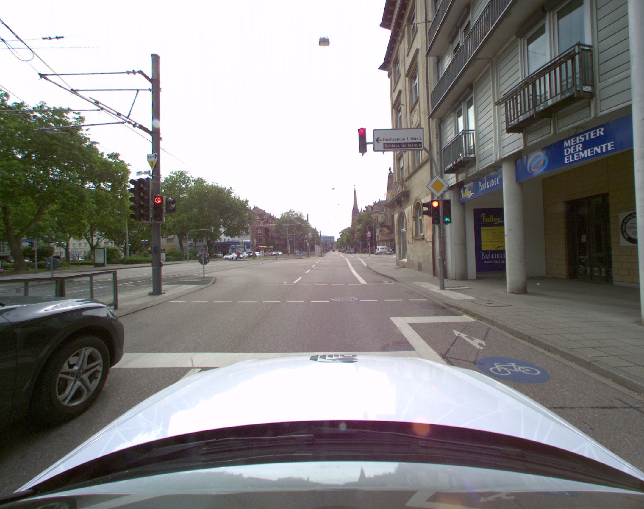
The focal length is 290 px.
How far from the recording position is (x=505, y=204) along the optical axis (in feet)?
27.4

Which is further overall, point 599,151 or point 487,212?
point 487,212

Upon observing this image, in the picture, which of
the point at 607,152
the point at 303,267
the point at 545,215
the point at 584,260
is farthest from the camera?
the point at 303,267

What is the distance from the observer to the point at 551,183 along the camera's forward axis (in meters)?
11.4

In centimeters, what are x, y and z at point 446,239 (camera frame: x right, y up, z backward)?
(542, 64, -1239)

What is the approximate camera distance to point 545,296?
24.5 ft

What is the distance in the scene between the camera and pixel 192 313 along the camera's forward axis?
22.5 feet

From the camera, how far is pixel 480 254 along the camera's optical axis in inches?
475

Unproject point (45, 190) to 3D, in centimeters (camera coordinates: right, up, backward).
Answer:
(-2883, 660, -3070)

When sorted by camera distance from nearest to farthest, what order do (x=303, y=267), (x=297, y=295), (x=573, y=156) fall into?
(x=573, y=156) < (x=297, y=295) < (x=303, y=267)

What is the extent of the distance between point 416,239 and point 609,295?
9.21m

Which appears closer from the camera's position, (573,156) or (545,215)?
(573,156)

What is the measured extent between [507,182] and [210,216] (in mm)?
69305

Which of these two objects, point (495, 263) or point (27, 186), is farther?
point (27, 186)

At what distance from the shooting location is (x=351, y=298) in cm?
846

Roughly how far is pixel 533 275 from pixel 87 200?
126 ft

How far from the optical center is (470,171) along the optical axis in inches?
398

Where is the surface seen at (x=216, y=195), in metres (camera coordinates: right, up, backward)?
(-25.05, 13.92, -68.81)

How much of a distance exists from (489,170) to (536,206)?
11.7ft

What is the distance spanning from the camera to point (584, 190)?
986cm

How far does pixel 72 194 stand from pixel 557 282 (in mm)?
40900

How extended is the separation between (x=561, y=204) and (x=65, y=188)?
3915 cm

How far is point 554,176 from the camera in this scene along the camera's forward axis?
1119 cm
